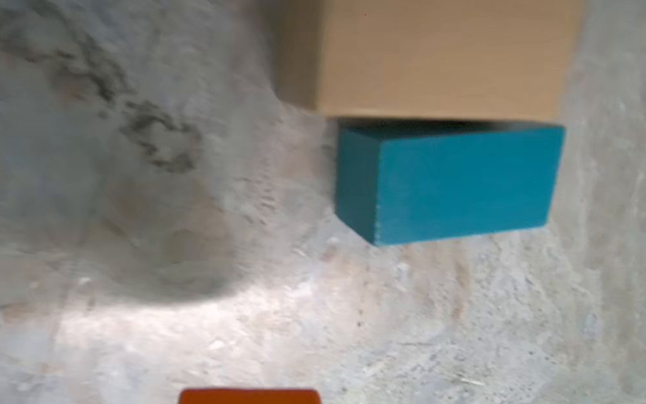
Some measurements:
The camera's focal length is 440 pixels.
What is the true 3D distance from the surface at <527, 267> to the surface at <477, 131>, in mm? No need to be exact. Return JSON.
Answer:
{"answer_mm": 70}
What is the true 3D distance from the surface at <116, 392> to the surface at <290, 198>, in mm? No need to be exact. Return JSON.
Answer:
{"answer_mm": 78}
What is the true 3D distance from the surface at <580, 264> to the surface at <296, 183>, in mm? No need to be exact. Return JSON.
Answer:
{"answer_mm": 113}
